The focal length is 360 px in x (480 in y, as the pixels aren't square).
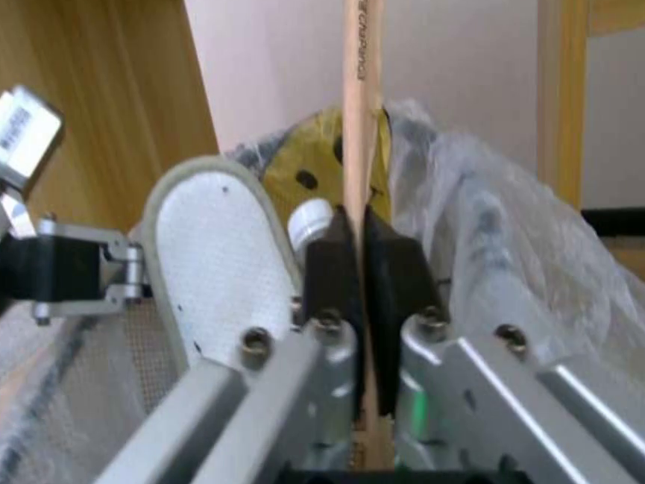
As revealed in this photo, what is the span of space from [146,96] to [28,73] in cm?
18.1

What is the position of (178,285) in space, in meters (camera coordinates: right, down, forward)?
(-0.075, 0.017, 0.190)

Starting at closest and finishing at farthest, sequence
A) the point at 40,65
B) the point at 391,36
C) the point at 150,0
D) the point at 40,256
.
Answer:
the point at 40,256 → the point at 40,65 → the point at 150,0 → the point at 391,36

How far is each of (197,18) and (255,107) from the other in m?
0.250

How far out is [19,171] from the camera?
0.585 ft

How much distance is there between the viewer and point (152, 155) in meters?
0.657

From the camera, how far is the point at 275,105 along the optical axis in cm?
102.8

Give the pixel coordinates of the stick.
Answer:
(359,77)

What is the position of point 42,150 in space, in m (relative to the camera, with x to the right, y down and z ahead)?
(-0.143, -0.035, 0.183)

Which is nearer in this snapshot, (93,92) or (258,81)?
(93,92)

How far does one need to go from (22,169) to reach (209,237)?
94 mm

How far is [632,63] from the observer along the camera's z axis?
26.03 inches

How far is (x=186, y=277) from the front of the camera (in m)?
0.190

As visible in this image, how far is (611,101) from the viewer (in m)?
0.693

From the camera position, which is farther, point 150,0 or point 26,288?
point 150,0

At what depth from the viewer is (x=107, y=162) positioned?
0.583 meters

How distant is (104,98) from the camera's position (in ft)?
1.894

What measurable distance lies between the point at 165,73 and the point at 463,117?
63.9cm
